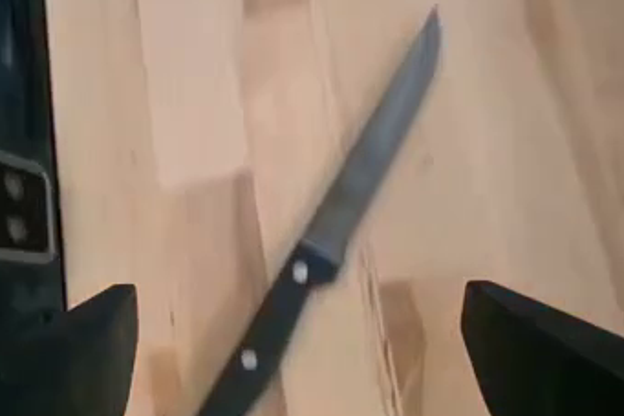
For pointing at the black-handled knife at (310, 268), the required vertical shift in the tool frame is down.
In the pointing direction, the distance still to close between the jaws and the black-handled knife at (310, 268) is 4 inches.
